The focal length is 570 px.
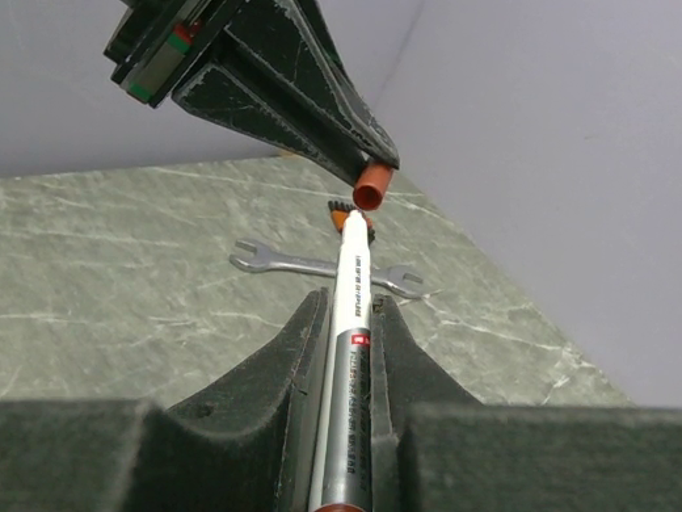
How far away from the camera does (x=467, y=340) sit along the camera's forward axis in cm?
63.3

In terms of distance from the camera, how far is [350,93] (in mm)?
216

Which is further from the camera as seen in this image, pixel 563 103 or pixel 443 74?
pixel 443 74

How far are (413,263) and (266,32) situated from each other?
0.544 meters

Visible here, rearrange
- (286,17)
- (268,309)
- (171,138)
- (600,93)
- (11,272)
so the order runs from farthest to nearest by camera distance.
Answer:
(171,138), (600,93), (268,309), (11,272), (286,17)

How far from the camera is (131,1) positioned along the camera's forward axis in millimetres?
192

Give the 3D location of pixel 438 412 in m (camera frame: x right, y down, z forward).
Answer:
(0.006, 0.010, 0.035)

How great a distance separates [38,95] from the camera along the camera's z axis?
1.907 ft

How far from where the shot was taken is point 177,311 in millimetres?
531

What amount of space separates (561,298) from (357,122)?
0.575m

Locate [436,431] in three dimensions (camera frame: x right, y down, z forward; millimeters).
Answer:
(6, 11, 34)

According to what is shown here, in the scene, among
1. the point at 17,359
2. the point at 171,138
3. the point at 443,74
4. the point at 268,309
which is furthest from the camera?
the point at 443,74

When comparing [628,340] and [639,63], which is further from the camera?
[628,340]

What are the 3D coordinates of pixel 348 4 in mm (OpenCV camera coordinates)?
(10, -322, 719)

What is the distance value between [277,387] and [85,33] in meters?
0.586

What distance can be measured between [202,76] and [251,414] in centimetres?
14.1

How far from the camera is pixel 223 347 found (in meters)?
0.517

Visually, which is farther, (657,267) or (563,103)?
(563,103)

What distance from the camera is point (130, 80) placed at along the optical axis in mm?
189

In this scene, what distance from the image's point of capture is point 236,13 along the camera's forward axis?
0.571ft

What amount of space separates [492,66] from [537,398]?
1.361 ft

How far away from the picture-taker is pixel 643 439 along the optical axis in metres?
0.032

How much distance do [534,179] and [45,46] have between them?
21.94 inches
